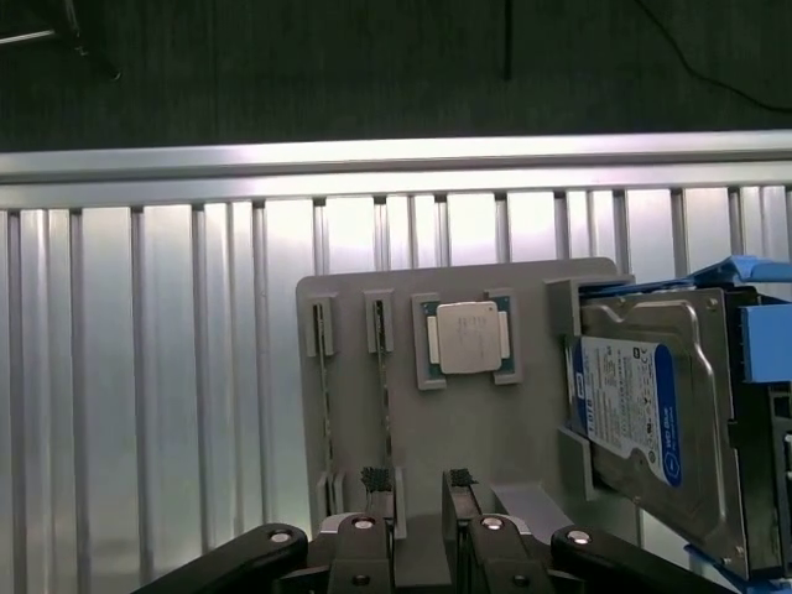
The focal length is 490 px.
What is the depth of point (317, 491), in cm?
29.4
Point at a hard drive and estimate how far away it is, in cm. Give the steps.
Position in the image: (688, 438)
Opposite edges: (675, 290), (684, 538)
Size in pixels = sqrt((684 - 675)**2 + (538 - 290)**2) = 248 px
True size ~ 10.0 cm
Distance from the camera = focal length * true size / size in pixels = 490 * 10.0 / 248 = 19.8 cm
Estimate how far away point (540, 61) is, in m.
1.226
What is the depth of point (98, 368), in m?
0.315
